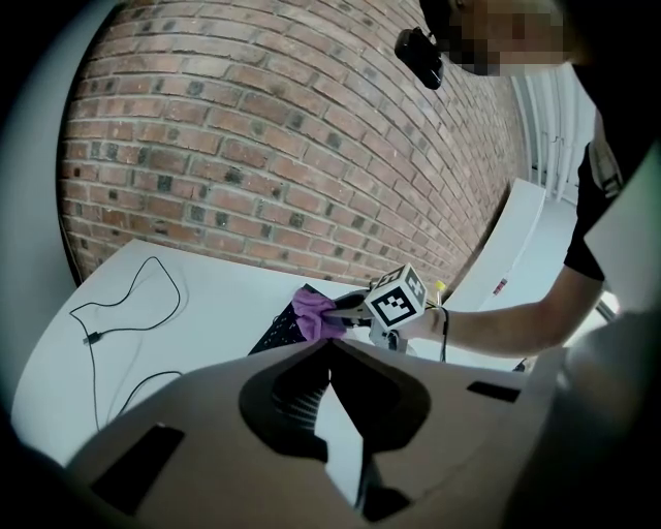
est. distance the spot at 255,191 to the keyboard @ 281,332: 332 mm.
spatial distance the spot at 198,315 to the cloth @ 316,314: 230 mm.
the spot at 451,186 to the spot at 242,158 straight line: 814 mm.
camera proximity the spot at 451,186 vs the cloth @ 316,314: The cloth @ 316,314.
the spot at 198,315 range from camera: 232 mm.
